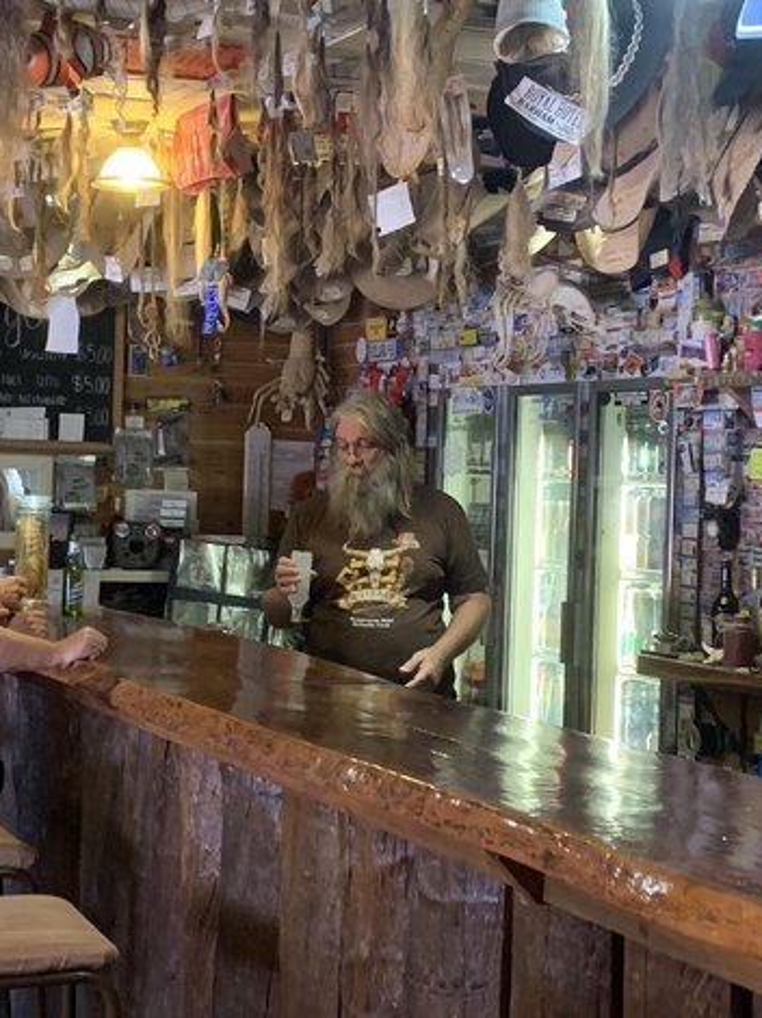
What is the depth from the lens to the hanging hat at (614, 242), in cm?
495.7
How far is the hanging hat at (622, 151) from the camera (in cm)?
426.6
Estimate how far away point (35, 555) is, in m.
4.719
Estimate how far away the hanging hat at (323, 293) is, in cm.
738.3
